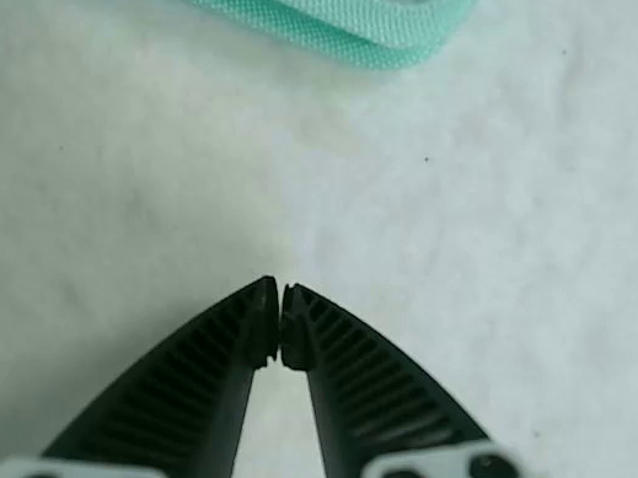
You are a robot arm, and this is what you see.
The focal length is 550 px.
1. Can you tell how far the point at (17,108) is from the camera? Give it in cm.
16 cm
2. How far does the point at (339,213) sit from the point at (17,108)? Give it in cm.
10 cm
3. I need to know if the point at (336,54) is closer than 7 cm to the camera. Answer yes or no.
No
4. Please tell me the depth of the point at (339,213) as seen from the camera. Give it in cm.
18 cm
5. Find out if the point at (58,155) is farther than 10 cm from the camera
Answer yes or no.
Yes
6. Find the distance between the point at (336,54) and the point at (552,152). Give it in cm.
8 cm
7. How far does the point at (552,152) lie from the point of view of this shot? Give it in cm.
19 cm
